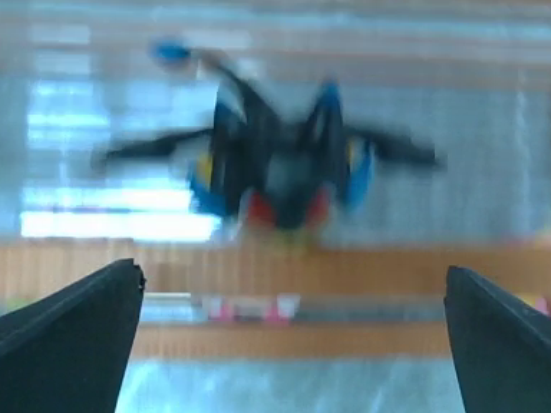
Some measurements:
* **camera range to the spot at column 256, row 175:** 13.3cm
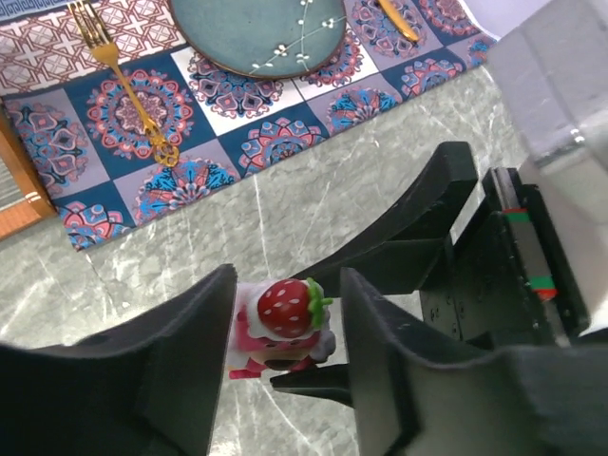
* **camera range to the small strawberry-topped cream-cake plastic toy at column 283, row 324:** 12.9cm
